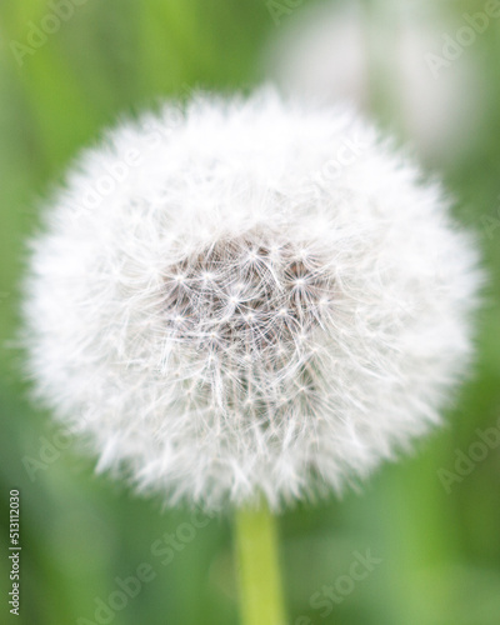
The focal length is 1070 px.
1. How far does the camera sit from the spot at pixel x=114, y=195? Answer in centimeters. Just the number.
11.0
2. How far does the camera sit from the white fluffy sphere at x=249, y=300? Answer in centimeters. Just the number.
10.0
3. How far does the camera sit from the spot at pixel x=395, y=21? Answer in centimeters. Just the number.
14.0
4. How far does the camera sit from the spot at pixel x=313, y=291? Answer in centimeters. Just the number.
10.2
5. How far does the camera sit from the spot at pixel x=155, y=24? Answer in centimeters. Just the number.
13.8
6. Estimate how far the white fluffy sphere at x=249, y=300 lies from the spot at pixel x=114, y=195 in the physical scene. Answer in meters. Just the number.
0.020
